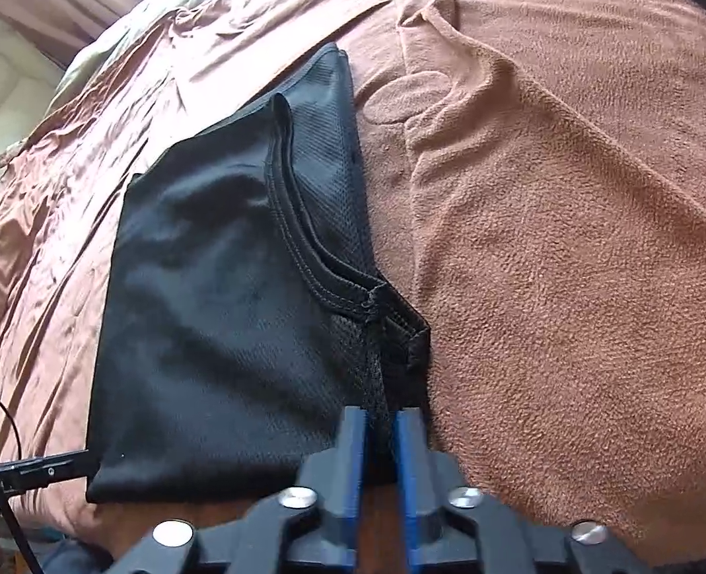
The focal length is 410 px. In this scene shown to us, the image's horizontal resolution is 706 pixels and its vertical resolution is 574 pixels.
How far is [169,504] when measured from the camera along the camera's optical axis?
18.2 cm

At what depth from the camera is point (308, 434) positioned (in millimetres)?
150

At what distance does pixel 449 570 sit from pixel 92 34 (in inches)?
77.70

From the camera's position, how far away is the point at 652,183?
13.4cm

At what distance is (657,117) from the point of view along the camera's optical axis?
0.497ft

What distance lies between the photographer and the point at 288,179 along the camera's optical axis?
0.211 metres

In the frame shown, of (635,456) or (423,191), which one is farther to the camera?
(423,191)

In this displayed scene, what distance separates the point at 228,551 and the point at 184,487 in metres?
0.132

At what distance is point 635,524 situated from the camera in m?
0.094

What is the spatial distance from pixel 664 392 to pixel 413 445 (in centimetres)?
9.5

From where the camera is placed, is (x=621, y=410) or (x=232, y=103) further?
(x=232, y=103)

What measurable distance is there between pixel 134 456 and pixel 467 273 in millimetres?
204

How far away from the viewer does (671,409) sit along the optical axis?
105 mm

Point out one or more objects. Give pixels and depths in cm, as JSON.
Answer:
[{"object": "garment", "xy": [213, 301], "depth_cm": 21.1}, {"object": "blanket", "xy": [616, 202], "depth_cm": 14.8}]

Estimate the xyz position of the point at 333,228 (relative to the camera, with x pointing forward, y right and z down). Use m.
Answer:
(0.186, -0.009, -0.027)

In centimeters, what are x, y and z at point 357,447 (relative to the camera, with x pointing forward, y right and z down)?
(9.4, 0.1, 3.9)

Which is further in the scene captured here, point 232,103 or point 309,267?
point 232,103

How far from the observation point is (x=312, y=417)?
0.153 metres
